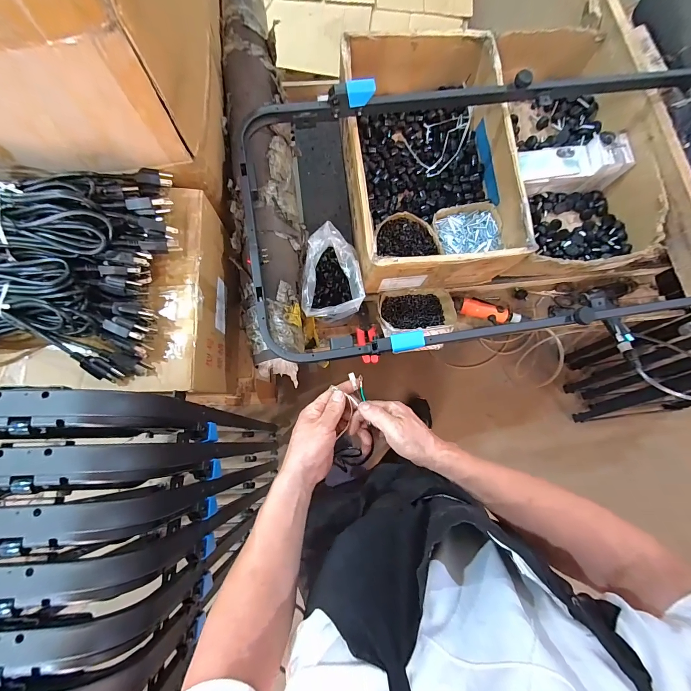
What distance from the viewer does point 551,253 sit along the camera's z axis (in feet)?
2.796

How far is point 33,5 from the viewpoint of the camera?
32.3 centimetres

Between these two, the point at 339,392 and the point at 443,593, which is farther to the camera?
the point at 339,392

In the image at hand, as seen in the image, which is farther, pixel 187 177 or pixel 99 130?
pixel 187 177

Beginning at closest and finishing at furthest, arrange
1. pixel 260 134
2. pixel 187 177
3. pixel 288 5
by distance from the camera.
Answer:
pixel 187 177, pixel 260 134, pixel 288 5

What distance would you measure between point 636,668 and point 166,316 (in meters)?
0.621

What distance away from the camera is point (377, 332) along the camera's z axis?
0.811 m

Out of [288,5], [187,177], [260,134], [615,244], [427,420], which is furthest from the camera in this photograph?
[288,5]

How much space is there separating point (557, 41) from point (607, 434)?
56.76 inches

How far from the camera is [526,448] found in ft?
5.201

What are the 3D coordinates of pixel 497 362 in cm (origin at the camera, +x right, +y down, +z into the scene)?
(69.2, 8.0, 150.6)

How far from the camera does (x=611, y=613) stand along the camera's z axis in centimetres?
24.6

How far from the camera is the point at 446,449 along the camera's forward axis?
18.54 inches

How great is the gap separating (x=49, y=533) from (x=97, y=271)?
34.2cm

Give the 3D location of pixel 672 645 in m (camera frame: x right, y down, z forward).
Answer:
(0.212, 0.195, 0.213)

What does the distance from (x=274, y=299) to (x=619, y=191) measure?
942mm

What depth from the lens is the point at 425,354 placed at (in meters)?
1.463

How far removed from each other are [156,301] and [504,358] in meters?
1.423

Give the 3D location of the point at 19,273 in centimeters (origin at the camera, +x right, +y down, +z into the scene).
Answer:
(-46.0, -10.1, 46.7)

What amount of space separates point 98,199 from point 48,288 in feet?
0.485

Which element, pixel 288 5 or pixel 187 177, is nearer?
pixel 187 177

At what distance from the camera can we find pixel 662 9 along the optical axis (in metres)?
0.848

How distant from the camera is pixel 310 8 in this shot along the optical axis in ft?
5.486
